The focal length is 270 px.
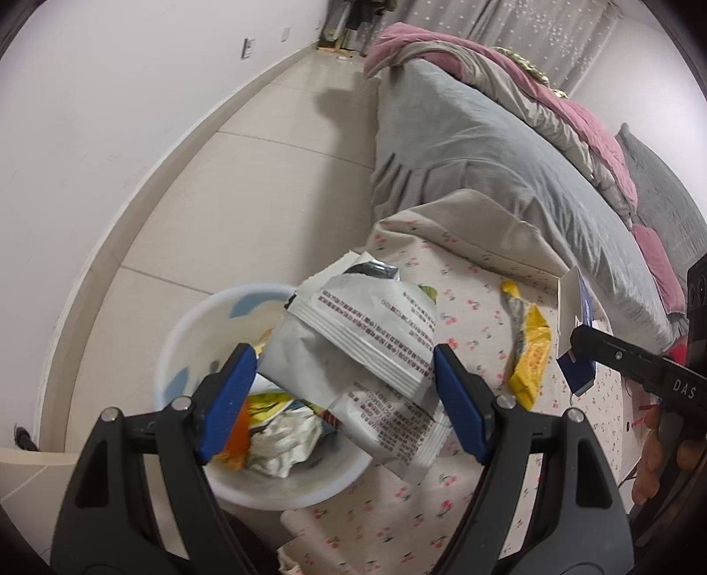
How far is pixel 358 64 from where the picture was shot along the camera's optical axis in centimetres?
174.7

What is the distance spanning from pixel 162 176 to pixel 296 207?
380mm

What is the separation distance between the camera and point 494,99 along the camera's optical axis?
28.41 inches

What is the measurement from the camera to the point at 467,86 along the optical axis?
2.178ft

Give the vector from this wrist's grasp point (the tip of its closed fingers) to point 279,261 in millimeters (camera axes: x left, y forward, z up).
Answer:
(143, 473, 73)

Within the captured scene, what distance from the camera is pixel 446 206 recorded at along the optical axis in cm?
27.6

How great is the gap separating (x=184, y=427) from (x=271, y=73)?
1.509 meters

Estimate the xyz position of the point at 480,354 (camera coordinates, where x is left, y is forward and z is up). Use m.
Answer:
(-0.142, 0.247, -0.079)

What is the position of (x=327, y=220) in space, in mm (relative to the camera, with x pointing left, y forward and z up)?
(41, 705, 152)

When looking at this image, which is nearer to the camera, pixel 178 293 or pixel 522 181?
pixel 522 181

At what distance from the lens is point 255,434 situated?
0.601 ft

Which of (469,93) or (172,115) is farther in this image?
(172,115)

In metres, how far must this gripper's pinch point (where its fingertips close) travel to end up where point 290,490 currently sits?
0.143

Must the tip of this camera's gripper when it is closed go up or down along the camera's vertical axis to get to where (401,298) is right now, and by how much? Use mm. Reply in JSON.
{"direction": "up", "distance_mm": 26}

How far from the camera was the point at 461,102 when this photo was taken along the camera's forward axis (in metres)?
0.347

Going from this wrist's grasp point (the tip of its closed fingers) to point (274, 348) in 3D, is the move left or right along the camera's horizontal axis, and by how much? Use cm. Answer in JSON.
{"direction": "left", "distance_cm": 3.0}

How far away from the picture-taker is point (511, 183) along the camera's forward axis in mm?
241

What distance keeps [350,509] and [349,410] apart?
0.172 meters

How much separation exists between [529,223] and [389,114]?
68.5 centimetres

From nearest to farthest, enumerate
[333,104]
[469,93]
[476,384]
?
1. [476,384]
2. [469,93]
3. [333,104]

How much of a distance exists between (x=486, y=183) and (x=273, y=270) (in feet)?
1.516

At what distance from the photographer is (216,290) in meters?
0.523

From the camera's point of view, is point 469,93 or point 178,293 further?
point 178,293

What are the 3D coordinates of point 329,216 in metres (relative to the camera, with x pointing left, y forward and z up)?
(0.034, 0.716, 0.166)

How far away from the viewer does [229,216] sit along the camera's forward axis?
0.622 m

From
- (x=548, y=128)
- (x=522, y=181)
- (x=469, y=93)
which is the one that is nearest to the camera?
(x=522, y=181)

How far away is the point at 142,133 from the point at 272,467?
65.7 centimetres
